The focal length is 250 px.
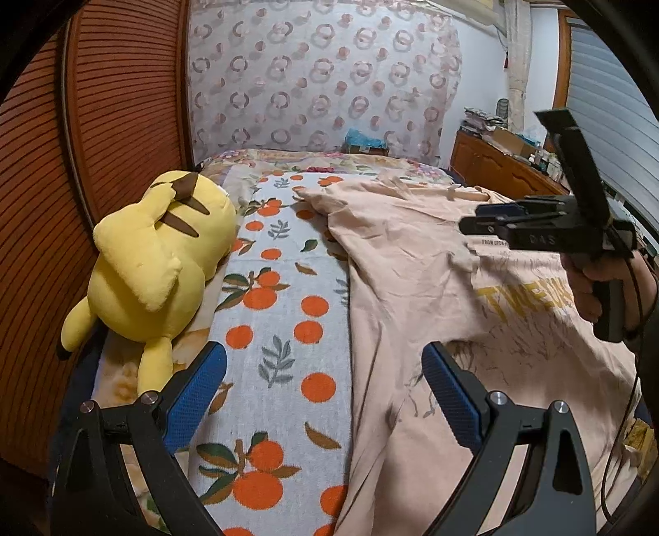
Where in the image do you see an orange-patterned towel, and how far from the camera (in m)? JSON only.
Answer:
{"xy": [280, 313], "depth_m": 0.187}

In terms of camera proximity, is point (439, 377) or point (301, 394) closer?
point (439, 377)

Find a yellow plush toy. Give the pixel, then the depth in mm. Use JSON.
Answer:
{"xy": [156, 256], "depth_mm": 332}

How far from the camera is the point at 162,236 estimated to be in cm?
38.3

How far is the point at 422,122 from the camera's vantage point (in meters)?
1.799

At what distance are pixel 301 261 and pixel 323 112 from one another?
2004 mm

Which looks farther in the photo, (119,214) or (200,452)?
(119,214)

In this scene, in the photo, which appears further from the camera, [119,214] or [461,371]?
[119,214]

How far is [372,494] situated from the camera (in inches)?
3.83

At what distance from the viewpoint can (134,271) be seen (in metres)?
0.296

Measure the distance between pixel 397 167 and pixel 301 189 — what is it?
3.806ft

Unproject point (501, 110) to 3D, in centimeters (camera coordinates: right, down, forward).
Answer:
(169.0, -157.7, 156.1)

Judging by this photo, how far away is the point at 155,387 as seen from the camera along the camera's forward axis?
31.2 cm

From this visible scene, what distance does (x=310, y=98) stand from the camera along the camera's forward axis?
1.659 m

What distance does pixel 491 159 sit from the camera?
1517 millimetres

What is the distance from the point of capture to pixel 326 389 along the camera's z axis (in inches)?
5.78

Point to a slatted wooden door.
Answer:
[82, 123]

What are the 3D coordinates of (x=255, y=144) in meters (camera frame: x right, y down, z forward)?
(-0.557, -1.105, 1.863)

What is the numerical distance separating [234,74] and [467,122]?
2.041m

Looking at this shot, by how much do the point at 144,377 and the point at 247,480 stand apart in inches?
12.91
